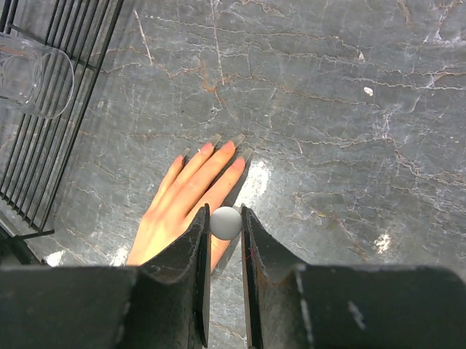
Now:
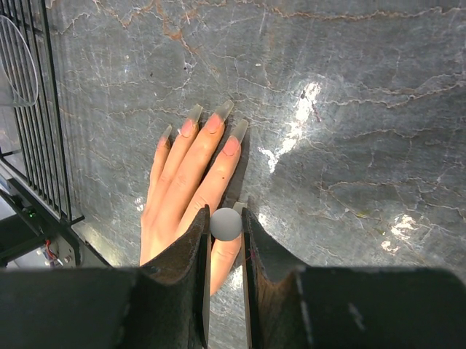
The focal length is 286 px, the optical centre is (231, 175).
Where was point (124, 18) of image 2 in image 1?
[172, 72]
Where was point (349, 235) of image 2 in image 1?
[312, 230]
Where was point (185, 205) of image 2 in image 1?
[192, 204]
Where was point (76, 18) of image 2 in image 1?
[127, 65]
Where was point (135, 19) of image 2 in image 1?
[181, 74]
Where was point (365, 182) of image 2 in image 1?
[325, 192]
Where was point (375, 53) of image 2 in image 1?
[335, 118]
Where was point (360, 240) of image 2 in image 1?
[319, 233]
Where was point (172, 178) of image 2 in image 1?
[185, 184]
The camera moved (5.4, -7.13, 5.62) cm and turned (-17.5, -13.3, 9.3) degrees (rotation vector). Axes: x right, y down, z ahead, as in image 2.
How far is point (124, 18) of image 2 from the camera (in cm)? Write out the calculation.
In image 1: (172, 72)
Lens distortion: small
Corrected for the turn = (172, 72) rotated by (17.5, 13.3, -9.3) degrees = (209, -30)
Disparity in x = 209 - 124 = 85 px
Pixels from centre = 209 - 231 = -22 px
Depth = (focal length * move right - pixels from centre * move ahead) / disparity = (286 * 5.4 - (-22) * 5.62) / 85 = (1544.4 - (-123.64)) / 85 = 1668.04 / 85 = 19.6 cm
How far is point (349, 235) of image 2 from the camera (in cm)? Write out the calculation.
In image 1: (312, 230)
Lens distortion: small
Corrected for the turn = (312, 230) rotated by (17.5, 13.3, -9.3) degrees = (391, 122)
Disparity in y = 122 - 235 = -113 px
Pixels from centre = 122 - 175 = -53 px
Depth = (focal length * move down - pixels from centre * move ahead) / disparity = (286 * (-7.13) - (-53) * 5.62) / (-113) = (-2039.18 - (-297.86)) / (-113) = -1741.32 / (-113) = 15.4 cm
